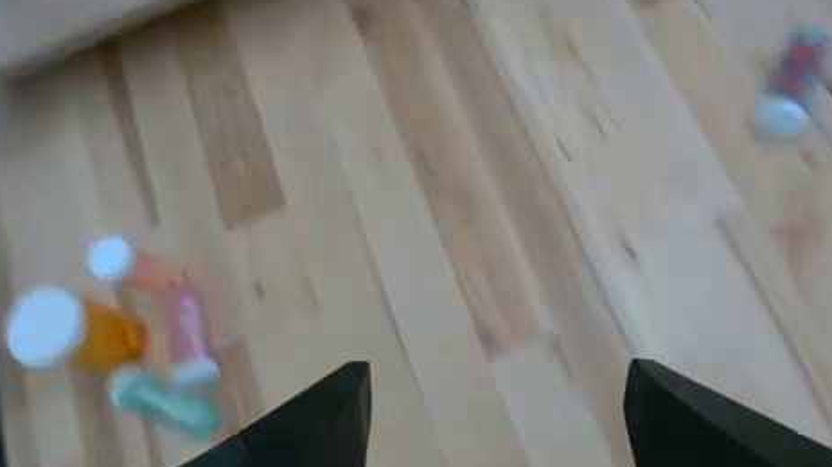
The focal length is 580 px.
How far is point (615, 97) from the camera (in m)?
0.370
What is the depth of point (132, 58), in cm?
44.4
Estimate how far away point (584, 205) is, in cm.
35.5
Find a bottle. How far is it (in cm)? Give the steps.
Position in the image: (61, 327)
Opposite edges: (75, 363), (77, 294)
Span in the image = sqrt((77 - 75)**2 + (363 - 294)**2) = 69 px
Real span ~ 4.0 cm
Distance from the camera = focal length * real span / span in the image = 580 * 4.0 / 69 = 33.6 cm
